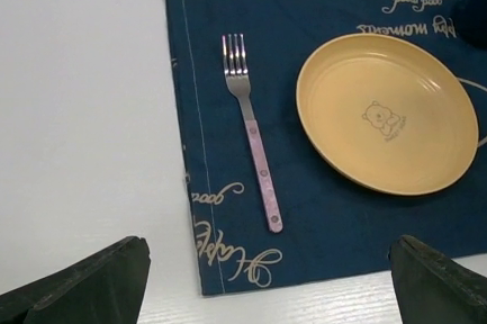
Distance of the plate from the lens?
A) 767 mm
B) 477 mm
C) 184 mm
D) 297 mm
B) 477 mm

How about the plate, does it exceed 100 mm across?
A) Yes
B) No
A) Yes

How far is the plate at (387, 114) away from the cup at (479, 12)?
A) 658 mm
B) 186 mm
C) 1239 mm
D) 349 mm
B) 186 mm

